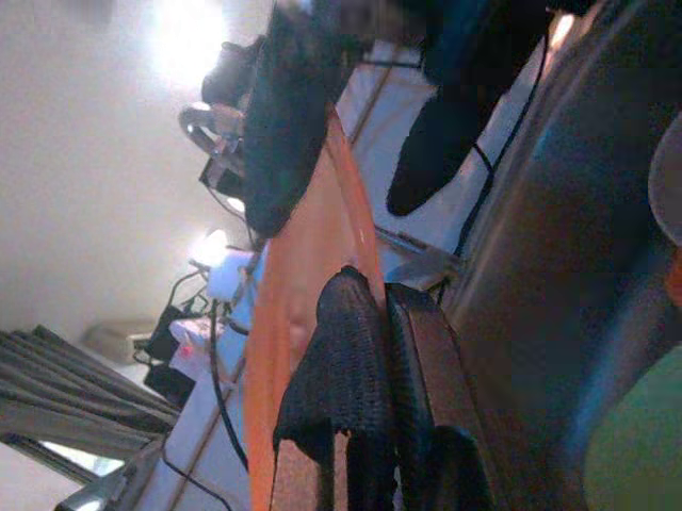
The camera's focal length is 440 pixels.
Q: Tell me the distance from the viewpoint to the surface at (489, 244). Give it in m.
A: About 0.490 meters.
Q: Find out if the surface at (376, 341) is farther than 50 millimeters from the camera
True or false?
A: True.
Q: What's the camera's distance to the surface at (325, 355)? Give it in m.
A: About 0.071 meters.
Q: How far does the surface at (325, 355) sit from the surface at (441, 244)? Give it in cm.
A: ~52.4 centimeters
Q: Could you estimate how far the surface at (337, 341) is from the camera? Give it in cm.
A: The surface at (337, 341) sits about 7.2 centimeters away.
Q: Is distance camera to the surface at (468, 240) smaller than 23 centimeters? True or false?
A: False.
